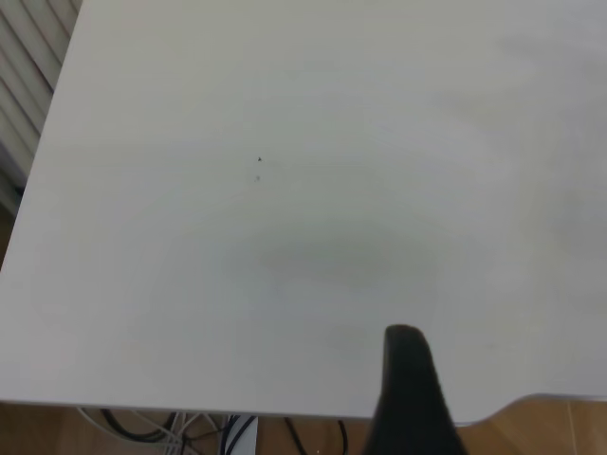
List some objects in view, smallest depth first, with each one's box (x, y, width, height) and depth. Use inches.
- white radiator: [0, 0, 82, 214], 31.1 in
- black cable: [101, 409, 75, 34], 47.7 in

